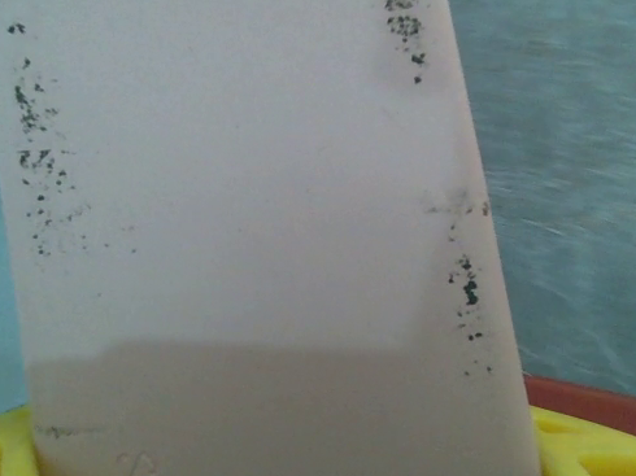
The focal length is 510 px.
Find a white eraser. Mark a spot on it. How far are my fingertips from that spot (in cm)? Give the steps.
Where the fingertips would meet: pixel (312, 425), depth ≈ 9.3 cm
White eraser: pixel (253, 187), depth ≈ 6.6 cm
Ahead = object depth - fingertip depth = 6.6 - 9.3 = -2.7 cm
Right of the fingertips ≈ -0.8 cm
Down from the fingertips ≈ -4.1 cm
Total distance = √(ahead² + right² + down²) = √((-2.7)² + (-0.8)² + (-4.1)²) = 5.0 cm
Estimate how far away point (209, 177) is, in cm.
6.7
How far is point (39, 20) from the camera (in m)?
0.07
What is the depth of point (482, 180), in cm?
6.7
